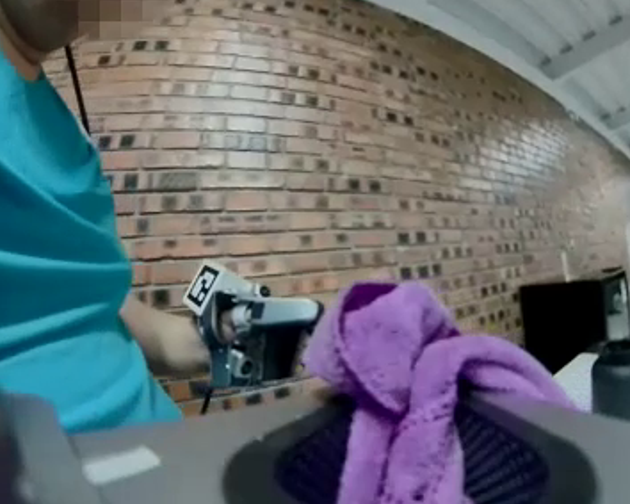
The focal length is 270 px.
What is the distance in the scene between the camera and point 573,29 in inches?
42.75

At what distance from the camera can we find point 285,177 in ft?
2.764

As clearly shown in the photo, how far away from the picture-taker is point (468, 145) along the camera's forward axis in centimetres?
105.1

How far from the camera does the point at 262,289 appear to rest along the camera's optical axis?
0.385 meters

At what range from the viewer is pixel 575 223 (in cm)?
124.1

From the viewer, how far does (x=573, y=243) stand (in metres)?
1.199

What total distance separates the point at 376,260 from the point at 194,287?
0.613m

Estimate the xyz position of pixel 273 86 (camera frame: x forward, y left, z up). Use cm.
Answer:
(87.3, 16.9, 55.3)

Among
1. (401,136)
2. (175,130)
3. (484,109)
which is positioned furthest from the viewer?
(484,109)

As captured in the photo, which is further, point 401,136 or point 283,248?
point 401,136

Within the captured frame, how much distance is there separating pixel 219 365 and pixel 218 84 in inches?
34.18

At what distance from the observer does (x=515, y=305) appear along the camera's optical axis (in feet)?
3.228

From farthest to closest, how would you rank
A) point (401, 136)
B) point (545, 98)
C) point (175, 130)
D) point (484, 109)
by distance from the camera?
point (545, 98), point (484, 109), point (401, 136), point (175, 130)

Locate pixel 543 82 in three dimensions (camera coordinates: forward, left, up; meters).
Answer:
(1.409, -1.689, 1.419)

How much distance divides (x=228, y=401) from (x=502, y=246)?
47.66 inches

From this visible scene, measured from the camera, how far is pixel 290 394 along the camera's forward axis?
75.0 cm

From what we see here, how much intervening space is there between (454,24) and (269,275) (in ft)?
5.738

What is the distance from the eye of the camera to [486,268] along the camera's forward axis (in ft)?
3.193

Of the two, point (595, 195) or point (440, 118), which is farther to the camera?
point (595, 195)

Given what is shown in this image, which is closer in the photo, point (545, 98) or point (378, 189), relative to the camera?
point (378, 189)

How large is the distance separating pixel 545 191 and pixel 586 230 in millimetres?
621

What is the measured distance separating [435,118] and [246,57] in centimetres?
78.3

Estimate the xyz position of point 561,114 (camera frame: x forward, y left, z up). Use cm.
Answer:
(142.3, -188.3, 117.9)
